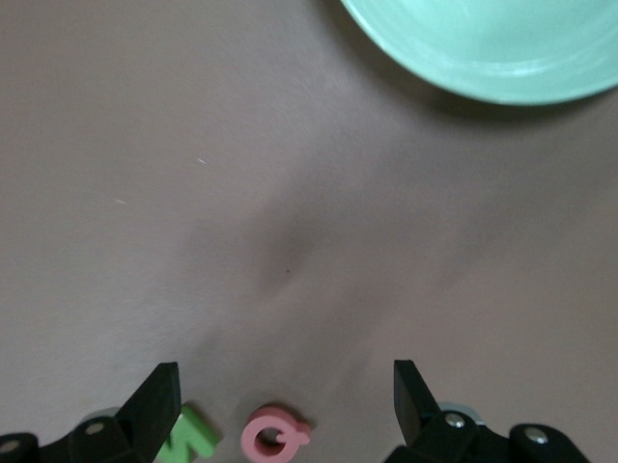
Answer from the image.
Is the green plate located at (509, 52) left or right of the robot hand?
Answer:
Right
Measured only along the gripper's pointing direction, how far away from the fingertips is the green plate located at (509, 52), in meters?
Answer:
0.031 m
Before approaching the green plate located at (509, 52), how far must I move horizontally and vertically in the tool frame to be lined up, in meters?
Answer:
0.107 m right; 0.144 m up
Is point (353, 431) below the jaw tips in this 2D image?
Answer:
Yes
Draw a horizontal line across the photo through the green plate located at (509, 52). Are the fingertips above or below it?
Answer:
Below
